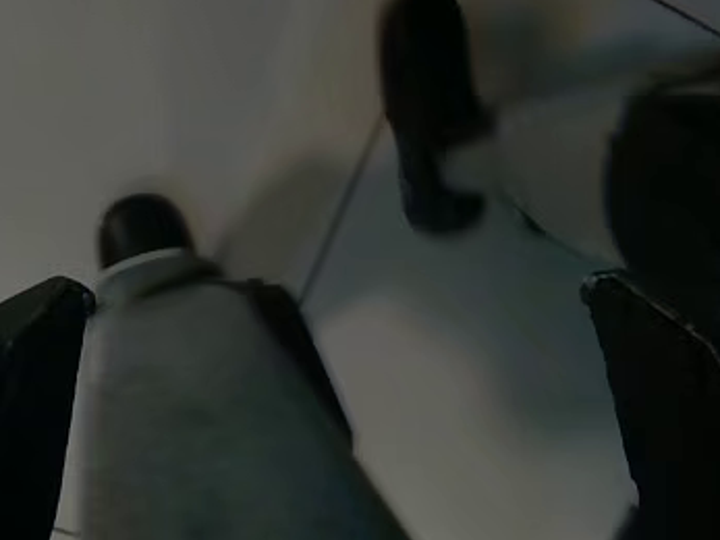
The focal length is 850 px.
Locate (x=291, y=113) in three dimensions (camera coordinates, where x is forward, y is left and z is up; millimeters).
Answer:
(623, 51, 117)

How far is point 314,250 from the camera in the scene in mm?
652

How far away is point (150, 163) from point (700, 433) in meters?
0.555

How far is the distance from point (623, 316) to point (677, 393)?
1.4 cm

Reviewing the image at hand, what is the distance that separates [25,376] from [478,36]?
1.968ft

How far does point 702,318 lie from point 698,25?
0.667 m

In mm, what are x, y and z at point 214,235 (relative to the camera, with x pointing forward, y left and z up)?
(631, 110, 26)

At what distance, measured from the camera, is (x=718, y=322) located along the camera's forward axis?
9.5cm

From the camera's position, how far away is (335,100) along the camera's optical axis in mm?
629

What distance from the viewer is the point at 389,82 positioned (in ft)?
1.994

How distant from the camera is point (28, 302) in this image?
101mm

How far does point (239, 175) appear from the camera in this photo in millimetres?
625

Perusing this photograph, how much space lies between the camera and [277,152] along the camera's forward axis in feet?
2.062

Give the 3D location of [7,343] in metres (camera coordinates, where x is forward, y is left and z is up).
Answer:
(0.086, 0.037, -0.008)

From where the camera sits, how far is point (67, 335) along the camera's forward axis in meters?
0.102

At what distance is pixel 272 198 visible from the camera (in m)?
0.636

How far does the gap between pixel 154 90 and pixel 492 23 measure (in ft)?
0.855

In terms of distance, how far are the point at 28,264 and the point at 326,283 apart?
22.6cm
